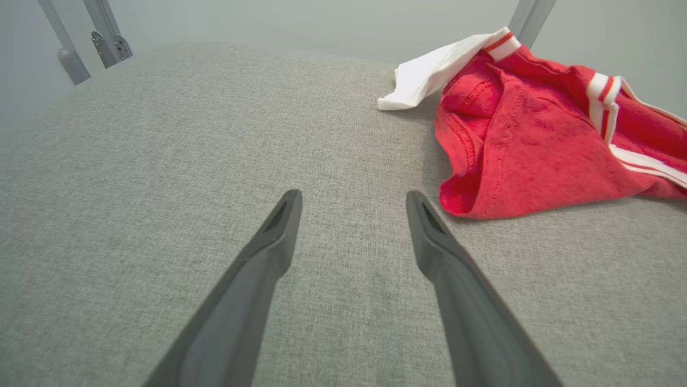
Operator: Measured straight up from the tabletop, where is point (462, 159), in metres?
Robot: It's 0.033 m up.
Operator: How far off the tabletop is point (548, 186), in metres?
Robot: Its height is 0.018 m.
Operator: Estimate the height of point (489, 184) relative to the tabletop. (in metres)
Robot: Its height is 0.025 m.
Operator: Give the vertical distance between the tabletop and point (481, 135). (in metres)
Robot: Its height is 0.039 m.
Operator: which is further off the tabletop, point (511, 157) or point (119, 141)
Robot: It's point (511, 157).
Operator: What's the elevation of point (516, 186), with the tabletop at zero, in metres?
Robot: It's 0.020 m up.
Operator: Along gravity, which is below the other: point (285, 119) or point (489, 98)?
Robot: It's point (285, 119).
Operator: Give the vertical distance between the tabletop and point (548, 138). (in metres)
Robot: Its height is 0.040 m.
